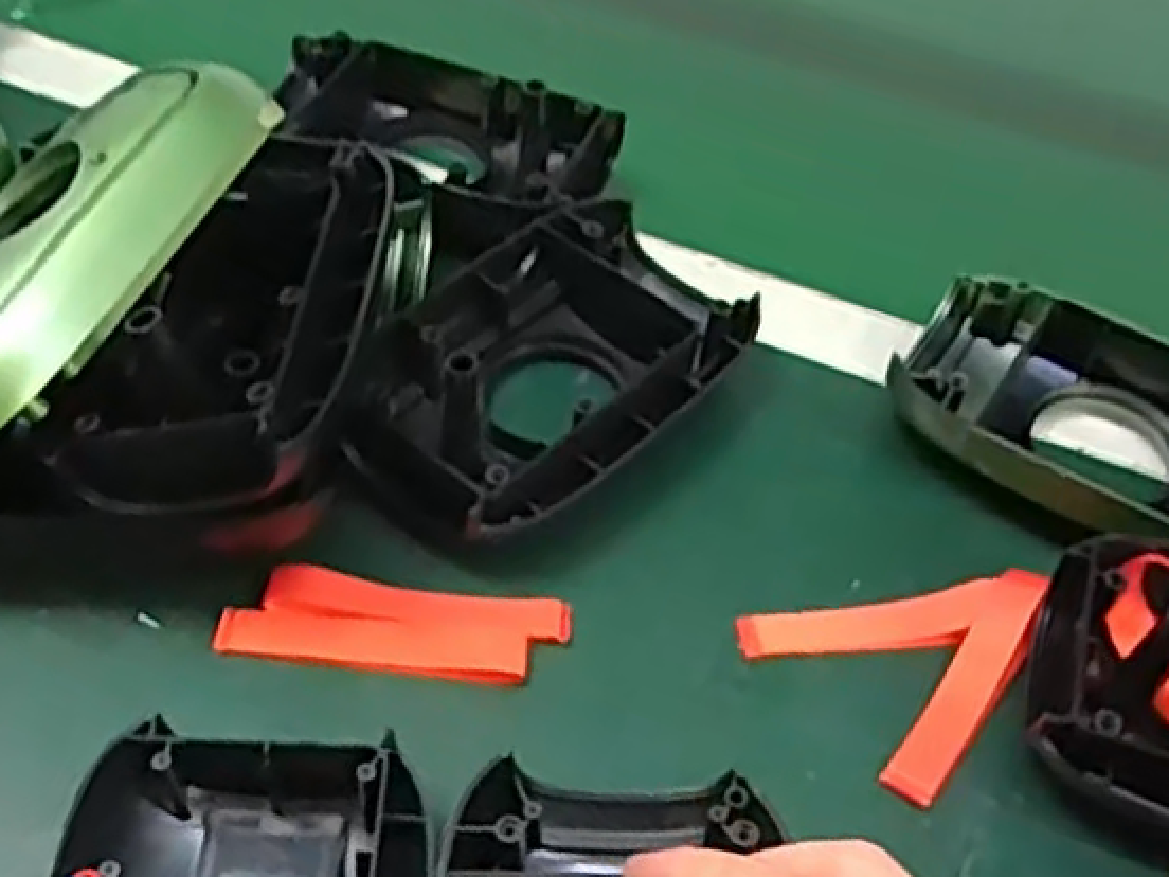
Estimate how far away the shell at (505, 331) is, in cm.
46.5
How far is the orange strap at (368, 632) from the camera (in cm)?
41.5
